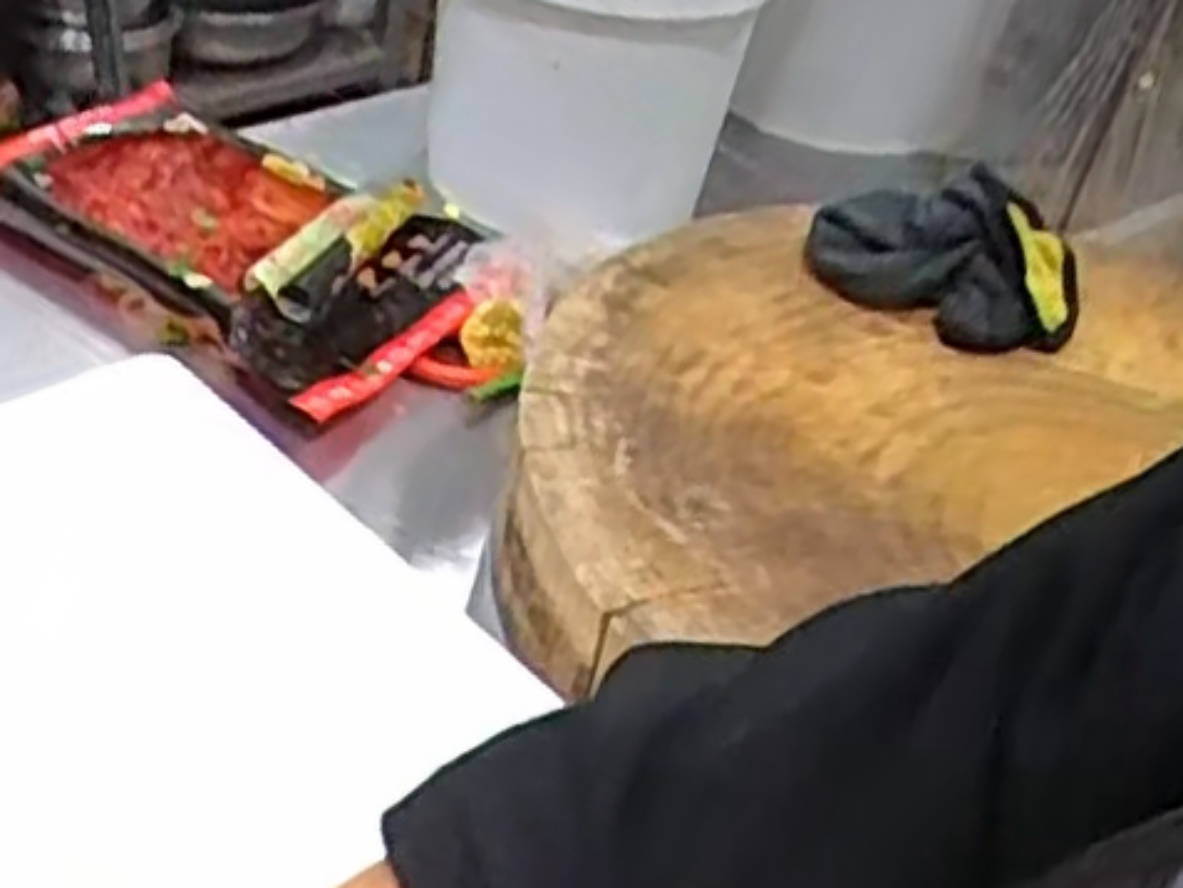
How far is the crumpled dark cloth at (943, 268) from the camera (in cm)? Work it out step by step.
Edges: (815, 211), (1075, 327)
Actual span ≈ 13.4 cm
Span in pixels = √((1075 − 815)² + (327 − 211)²) = 285 px
Focal length ≈ 1560 px
Depth = focal length × actual span ÷ span in pixels = 1560 × 13.4 ÷ 285 = 73.3 cm
